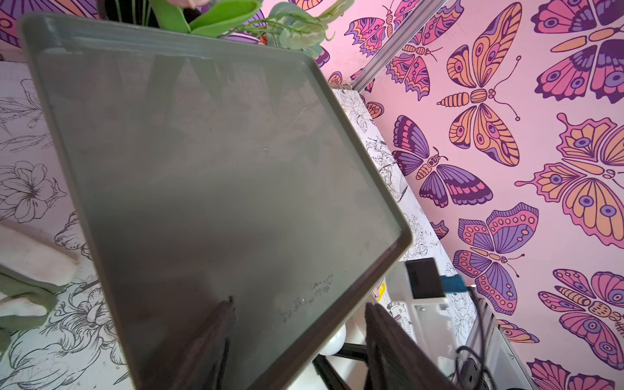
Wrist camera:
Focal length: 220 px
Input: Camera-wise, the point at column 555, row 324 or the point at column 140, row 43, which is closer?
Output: the point at column 140, row 43
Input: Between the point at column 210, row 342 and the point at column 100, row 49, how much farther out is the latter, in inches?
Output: 2.4 in
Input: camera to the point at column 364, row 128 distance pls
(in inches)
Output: 25.6 in
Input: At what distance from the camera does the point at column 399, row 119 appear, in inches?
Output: 27.0 in
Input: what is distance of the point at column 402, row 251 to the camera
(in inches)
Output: 7.0 in
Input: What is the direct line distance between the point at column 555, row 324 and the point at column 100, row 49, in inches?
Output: 35.9 in
